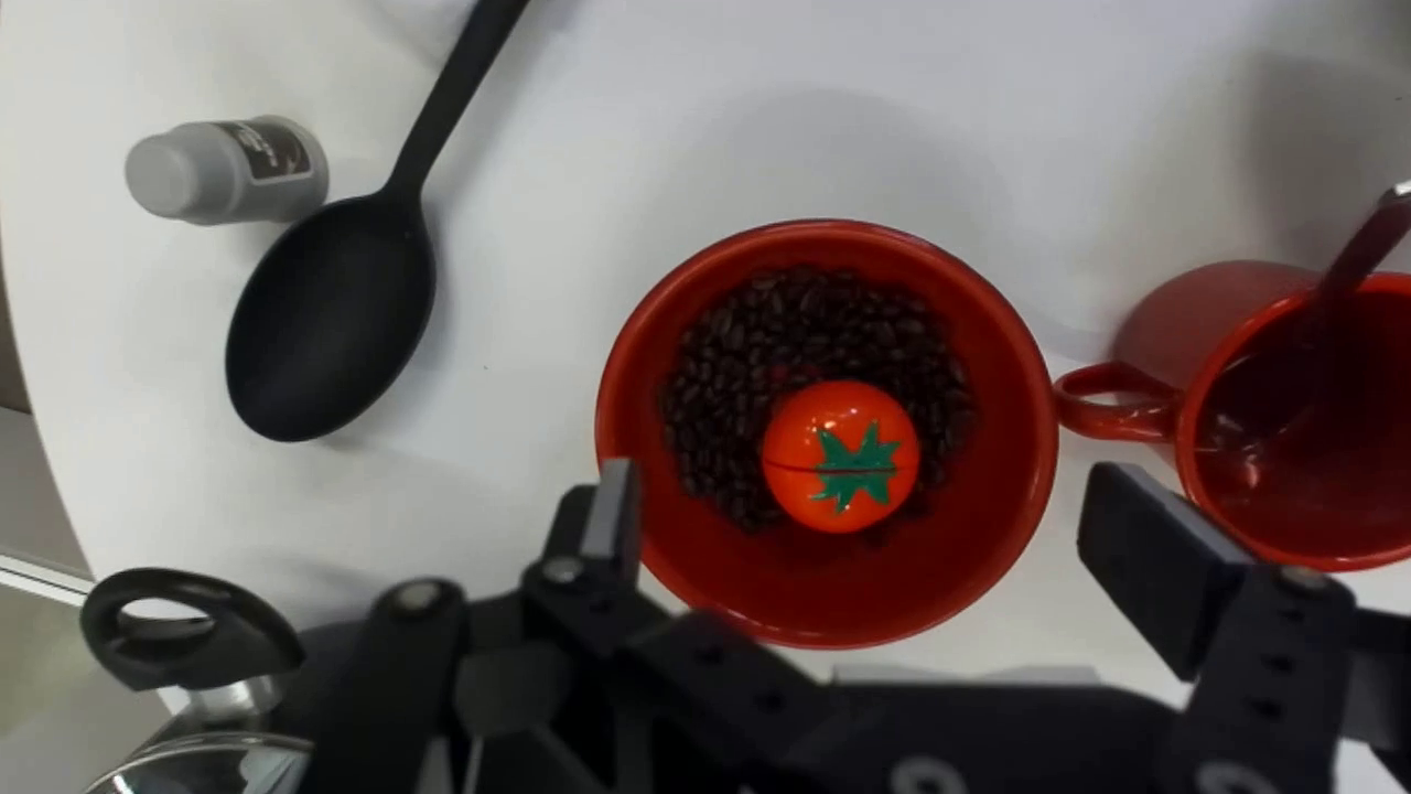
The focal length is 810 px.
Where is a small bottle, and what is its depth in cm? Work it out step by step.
Position in the image: (252, 167)
Opposite edges: (224, 121), (227, 223)
Span in pixels = √((227 - 224)² + (223 - 121)²) = 102 px
Physical span ≈ 3.8 cm
Distance from the camera = focal length × physical span / span in pixels = 810 × 3.8 / 102 = 30.2 cm
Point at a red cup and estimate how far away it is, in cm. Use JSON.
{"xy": [1235, 320], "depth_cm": 23.9}
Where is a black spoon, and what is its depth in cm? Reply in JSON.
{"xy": [331, 313], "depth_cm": 34.3}
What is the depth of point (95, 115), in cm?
37.2
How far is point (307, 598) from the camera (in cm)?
41.6
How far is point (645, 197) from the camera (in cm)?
33.2
